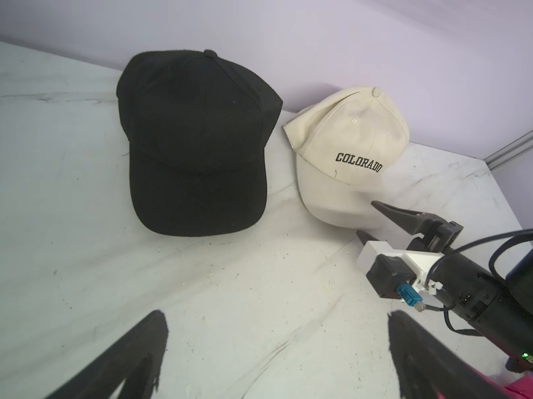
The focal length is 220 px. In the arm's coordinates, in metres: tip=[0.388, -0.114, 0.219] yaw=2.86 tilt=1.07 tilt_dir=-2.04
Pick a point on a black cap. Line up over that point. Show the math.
Black cap: at (199, 111)
Going straight down, the gripper lands at: (222, 341)
Error right in the picture: about -0.066 m
Error up in the picture: about 0.205 m
Picture right, in the arm's axes = (cos(yaw), sin(yaw)) = (cos(2.86), sin(2.86)) = (-0.961, 0.278)
Picture up, in the arm's axes = (-sin(yaw), cos(yaw)) = (-0.278, -0.961)
Move = error right * picture right + error up * picture up = -0.066 * (-0.961, 0.278) + 0.205 * (-0.278, -0.961) = (0.006, -0.215) m
Target = tip + move = (0.388, -0.114) + (0.006, -0.215) = (0.394, -0.329) m
Length of the move = sqrt(0.006^2 + (-0.215)^2) = 0.215 m
Lined up before the move (within 0.02 m)? 0.215 >= 0.02, so no
